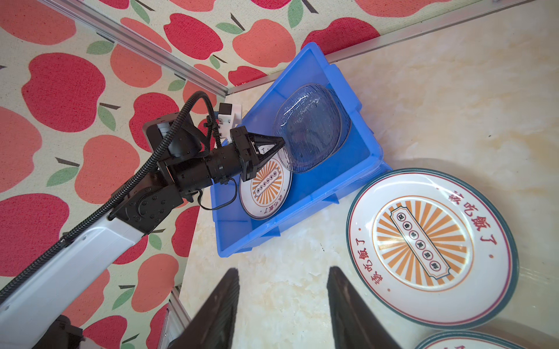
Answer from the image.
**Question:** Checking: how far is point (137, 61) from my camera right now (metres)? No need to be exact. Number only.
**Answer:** 0.61

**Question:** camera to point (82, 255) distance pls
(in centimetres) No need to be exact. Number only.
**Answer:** 25

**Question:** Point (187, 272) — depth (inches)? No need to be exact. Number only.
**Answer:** 27

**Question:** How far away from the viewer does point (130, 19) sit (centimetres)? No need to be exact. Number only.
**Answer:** 52

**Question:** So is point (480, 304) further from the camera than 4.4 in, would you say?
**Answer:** yep

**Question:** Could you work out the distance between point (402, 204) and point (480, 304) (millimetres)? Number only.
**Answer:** 121

